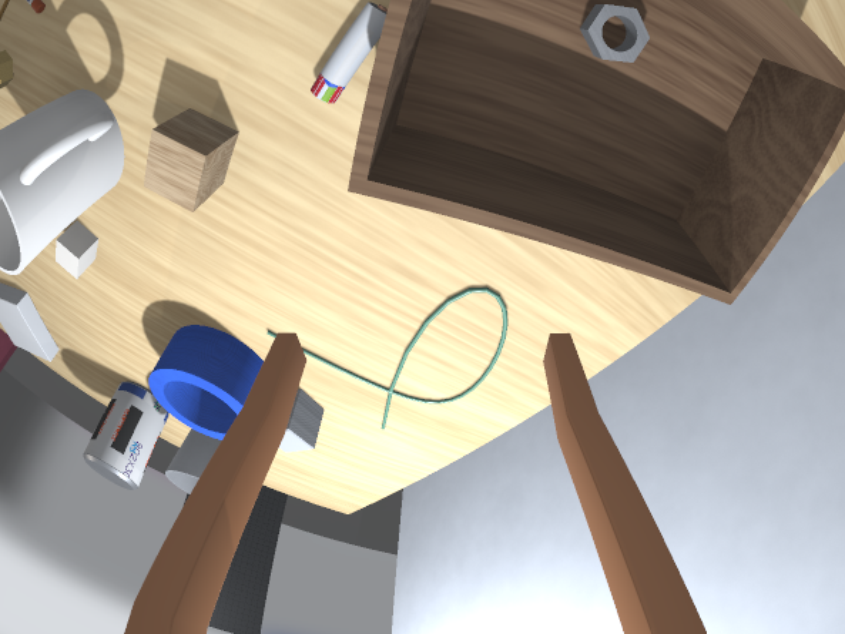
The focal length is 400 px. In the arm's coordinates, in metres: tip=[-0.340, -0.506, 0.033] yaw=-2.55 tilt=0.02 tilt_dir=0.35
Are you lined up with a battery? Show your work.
Battery: at (349, 53)
Where the gripper would land: (440, 179)
Gap right in the image ≈ -0.037 m
Gap up in the image ≈ 0.070 m
Image right, in the arm's axes = (cos(yaw), sin(yaw)) = (cos(-2.55), sin(-2.55)) = (-0.830, -0.558)
Image up, in the arm's axes = (-sin(yaw), cos(yaw)) = (0.558, -0.830)
Move = gap right × image right + gap up × image up = -0.037 × (-0.830, -0.558) + 0.070 × (0.558, -0.830) = (0.070, -0.037) m
Target = tip + move = (-0.340, -0.506) + (0.070, -0.037) = (-0.270, -0.543) m
Length of the move = √(0.070² + (-0.037)²) = 0.079 m
Lined up (within 0.02 m)? 0.079 ≥ 0.02, so no
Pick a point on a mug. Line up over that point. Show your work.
Mug: at (60, 181)
Where the gripper would land: (440, 179)
Gap right in the image ≈ -0.202 m
Gap up in the image ≈ 0.045 m
Image right, in the arm's axes = (cos(yaw), sin(yaw)) = (cos(-2.55), sin(-2.55)) = (-0.830, -0.558)
Image up, in the arm's axes = (-sin(yaw), cos(yaw)) = (0.558, -0.830)
Move = gap right × image right + gap up × image up = -0.202 × (-0.830, -0.558) + 0.045 × (0.558, -0.830) = (0.193, 0.075) m
Target = tip + move = (-0.340, -0.506) + (0.193, 0.075) = (-0.147, -0.431) m
Length of the move = √(0.193² + 0.075²) = 0.207 m
Lined up already (within 0.02 m)? 0.207 ≥ 0.02, so no
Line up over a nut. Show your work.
Nut: at (631, 33)
Where the gripper would land: (440, 179)
Gap right in the image ≈ 0.087 m
Gap up in the image ≈ 0.083 m
Image right, in the arm's axes = (cos(yaw), sin(yaw)) = (cos(-2.55), sin(-2.55)) = (-0.830, -0.558)
Image up, in the arm's axes = (-sin(yaw), cos(yaw)) = (0.558, -0.830)
Move = gap right × image right + gap up × image up = 0.087 × (-0.830, -0.558) + 0.083 × (0.558, -0.830) = (-0.026, -0.117) m
Target = tip + move = (-0.340, -0.506) + (-0.026, -0.117) = (-0.366, -0.623) m
Length of the move = √((-0.026)² + (-0.117)²) = 0.120 m
Lined up already (within 0.02 m)? 0.120 ≥ 0.02, so no
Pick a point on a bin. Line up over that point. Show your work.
Bin: at (592, 130)
Where the gripper would land: (440, 179)
Gap right in the image ≈ 0.076 m
Gap up in the image ≈ 0.031 m
Image right, in the arm's axes = (cos(yaw), sin(yaw)) = (cos(-2.55), sin(-2.55)) = (-0.830, -0.558)
Image up, in the arm's axes = (-sin(yaw), cos(yaw)) = (0.558, -0.830)
Move = gap right × image right + gap up × image up = 0.076 × (-0.830, -0.558) + 0.031 × (0.558, -0.830) = (-0.046, -0.068) m
Target = tip + move = (-0.340, -0.506) + (-0.046, -0.068) = (-0.386, -0.574) m
Length of the move = √((-0.046)² + (-0.068)²) = 0.082 m
Lined up already (within 0.02 m)? 0.082 ≥ 0.02, so no
